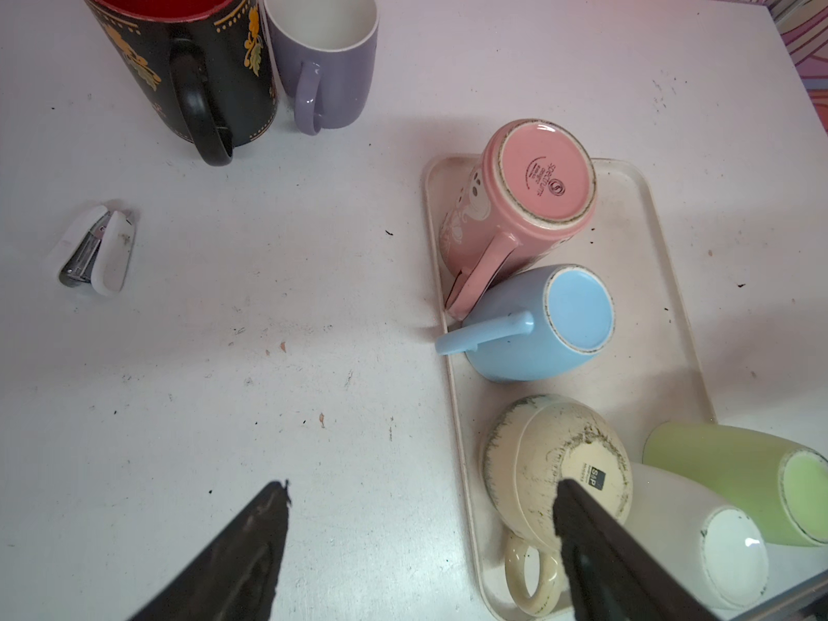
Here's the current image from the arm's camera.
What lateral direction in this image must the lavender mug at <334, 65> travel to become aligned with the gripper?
Right.
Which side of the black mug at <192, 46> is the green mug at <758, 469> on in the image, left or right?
Right.
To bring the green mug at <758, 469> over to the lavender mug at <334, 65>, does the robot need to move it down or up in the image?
Up.
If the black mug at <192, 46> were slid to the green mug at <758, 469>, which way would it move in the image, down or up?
Down.
